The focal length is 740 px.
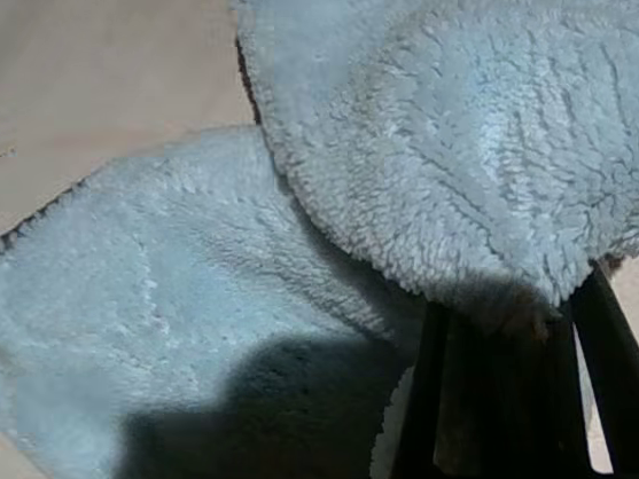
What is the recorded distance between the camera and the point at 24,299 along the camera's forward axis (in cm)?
16.1

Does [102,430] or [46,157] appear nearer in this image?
[102,430]

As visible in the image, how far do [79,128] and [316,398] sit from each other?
0.087 metres

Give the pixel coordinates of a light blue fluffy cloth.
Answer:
(504, 93)

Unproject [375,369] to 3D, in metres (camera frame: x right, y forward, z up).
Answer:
(0.012, 0.148, -0.026)

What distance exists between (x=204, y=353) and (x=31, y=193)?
60mm

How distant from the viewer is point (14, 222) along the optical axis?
0.180m

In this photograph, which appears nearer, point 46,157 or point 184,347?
point 184,347

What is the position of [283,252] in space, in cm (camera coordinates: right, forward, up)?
(-0.6, 15.0, -0.3)

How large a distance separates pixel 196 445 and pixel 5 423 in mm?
38

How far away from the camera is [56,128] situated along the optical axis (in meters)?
0.187

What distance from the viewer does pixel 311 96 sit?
13.5cm

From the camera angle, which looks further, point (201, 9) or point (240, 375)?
point (201, 9)

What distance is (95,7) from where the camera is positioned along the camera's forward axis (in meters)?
0.197

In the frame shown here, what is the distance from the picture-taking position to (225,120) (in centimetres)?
18.6

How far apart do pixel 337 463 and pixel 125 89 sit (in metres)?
0.103

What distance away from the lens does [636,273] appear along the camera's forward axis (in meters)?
0.171

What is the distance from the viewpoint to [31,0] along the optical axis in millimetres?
198
